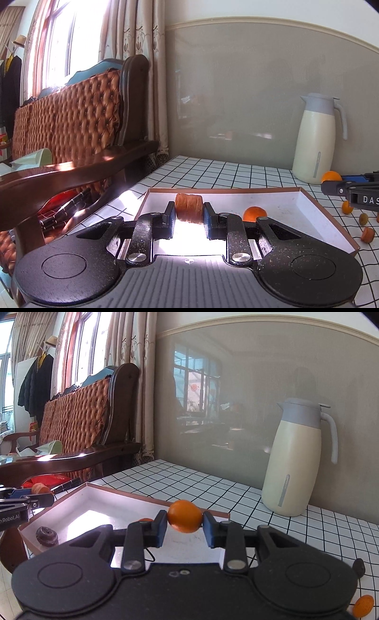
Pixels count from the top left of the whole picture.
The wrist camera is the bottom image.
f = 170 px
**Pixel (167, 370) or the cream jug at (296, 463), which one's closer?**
the cream jug at (296, 463)

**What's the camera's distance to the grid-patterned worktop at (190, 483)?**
20.9 inches

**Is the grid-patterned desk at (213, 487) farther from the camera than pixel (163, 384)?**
no

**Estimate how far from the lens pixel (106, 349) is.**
27.2 inches

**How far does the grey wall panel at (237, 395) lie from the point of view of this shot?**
19.9 inches

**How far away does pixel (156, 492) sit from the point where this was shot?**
18.3 inches

